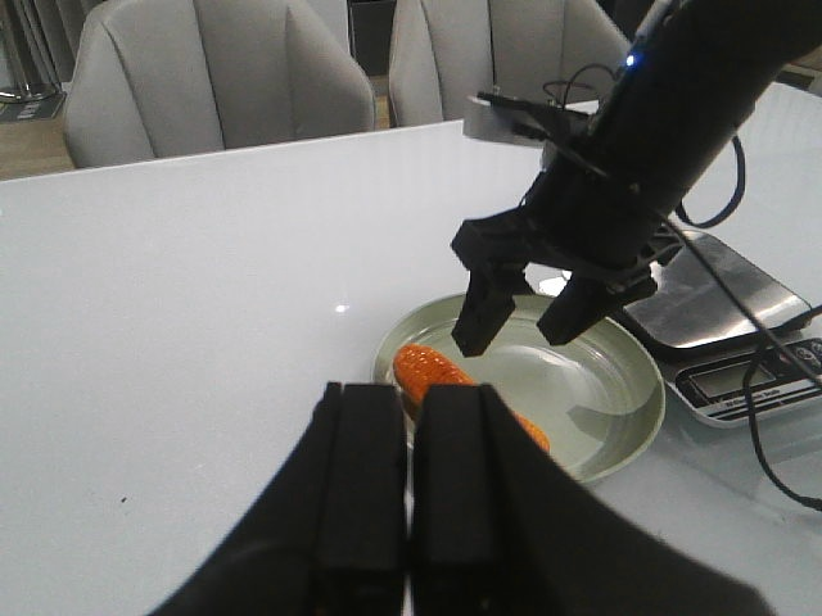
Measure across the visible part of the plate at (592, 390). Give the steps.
Real size ≈ 19.6 cm
Edge pixels: (414, 311), (657, 431)
Apparent size = √((657 − 414)² + (431 − 311)²) = 271 px
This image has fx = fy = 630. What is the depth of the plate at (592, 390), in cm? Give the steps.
Distance = focal length × real size / apparent size = 630 × 19.6 / 271 = 45.6 cm
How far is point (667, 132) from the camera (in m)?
0.292
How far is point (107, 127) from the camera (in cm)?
100.1
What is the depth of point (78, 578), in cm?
34.8
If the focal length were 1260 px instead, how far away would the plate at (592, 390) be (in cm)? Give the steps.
Distance = focal length × real size / apparent size = 1260 × 19.6 / 271 = 91.1 cm
